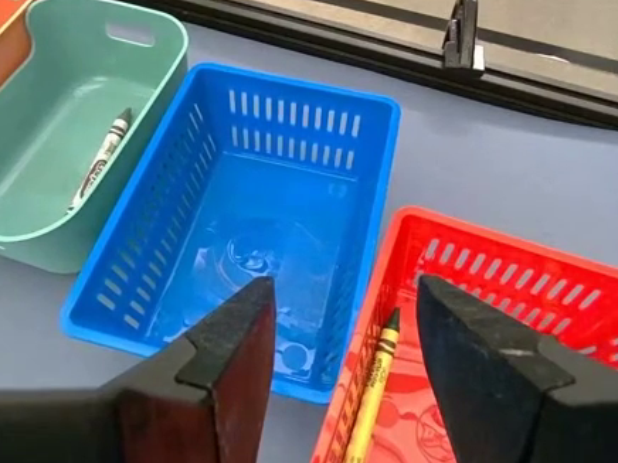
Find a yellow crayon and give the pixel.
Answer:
[369,384]

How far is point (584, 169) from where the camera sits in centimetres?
28.4

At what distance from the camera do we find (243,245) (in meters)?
0.254

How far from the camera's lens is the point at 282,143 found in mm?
268

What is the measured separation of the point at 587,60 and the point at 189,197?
1.784 meters

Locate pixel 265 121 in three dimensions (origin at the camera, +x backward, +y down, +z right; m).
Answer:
(-0.259, -0.062, -0.024)

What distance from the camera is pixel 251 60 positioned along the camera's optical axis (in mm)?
328

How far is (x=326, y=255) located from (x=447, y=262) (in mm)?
66

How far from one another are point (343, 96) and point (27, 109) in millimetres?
185

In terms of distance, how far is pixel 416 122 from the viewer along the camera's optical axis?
302 millimetres

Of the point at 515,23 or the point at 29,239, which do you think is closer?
the point at 29,239

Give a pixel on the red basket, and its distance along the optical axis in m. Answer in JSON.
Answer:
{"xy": [593, 300], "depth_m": 0.200}

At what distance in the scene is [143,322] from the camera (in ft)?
0.741

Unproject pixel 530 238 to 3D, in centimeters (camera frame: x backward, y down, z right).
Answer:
(-26.2, 0.4, 12.6)

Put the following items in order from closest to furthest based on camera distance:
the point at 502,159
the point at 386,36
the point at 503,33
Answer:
the point at 502,159
the point at 386,36
the point at 503,33

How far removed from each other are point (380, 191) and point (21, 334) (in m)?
0.190

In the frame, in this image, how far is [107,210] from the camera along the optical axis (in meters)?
0.217

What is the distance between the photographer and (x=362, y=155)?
0.846ft

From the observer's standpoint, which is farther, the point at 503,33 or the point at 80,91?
the point at 503,33
